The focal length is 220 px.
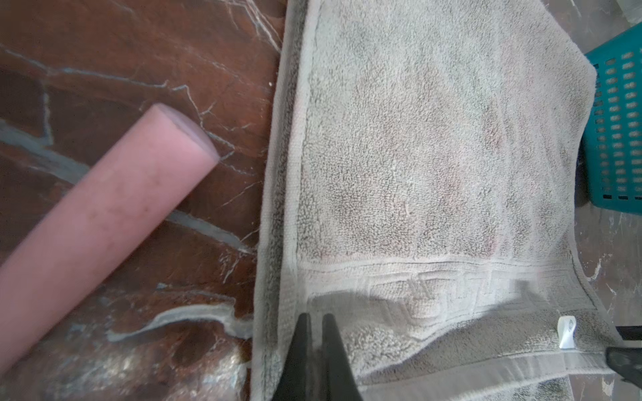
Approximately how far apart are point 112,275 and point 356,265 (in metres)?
0.11

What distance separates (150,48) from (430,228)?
0.561 feet

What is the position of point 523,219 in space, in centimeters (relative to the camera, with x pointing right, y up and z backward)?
(18.6, -1.7, -20.5)

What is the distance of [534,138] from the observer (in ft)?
0.71

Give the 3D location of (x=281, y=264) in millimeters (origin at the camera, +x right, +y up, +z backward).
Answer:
(-19, -30, -111)

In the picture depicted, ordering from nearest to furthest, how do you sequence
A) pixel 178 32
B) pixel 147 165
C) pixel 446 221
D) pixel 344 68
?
pixel 147 165 < pixel 178 32 < pixel 344 68 < pixel 446 221

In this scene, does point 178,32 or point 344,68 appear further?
point 344,68

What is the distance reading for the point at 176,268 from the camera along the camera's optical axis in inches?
3.87

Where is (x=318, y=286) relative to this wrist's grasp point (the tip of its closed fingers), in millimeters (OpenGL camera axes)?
(0, 8, -24)

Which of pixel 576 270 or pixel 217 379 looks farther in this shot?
pixel 576 270

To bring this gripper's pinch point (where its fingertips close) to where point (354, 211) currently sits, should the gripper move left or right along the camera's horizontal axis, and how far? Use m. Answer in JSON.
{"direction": "right", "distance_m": 0.020}

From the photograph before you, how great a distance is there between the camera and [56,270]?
0.214 ft

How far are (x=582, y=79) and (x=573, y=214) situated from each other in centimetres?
15.5

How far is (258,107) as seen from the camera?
115mm

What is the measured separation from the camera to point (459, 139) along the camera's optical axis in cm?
16.3

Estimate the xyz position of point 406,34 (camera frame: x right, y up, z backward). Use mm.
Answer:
(55, 98, -143)

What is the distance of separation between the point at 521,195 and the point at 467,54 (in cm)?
12.6

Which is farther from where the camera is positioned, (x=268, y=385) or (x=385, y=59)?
(x=385, y=59)

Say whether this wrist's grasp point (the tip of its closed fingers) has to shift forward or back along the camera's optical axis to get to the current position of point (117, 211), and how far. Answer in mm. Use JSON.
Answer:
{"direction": "back", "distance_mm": 26}

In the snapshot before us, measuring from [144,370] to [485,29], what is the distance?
0.30m

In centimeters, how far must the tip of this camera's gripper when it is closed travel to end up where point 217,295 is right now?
4.9

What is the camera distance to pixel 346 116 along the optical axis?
12.5cm

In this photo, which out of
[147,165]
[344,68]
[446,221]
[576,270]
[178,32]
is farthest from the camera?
[576,270]

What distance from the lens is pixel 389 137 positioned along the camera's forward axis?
0.14m

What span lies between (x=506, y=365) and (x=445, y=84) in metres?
0.18

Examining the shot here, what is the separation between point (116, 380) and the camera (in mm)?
89

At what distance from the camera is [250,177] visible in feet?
0.37
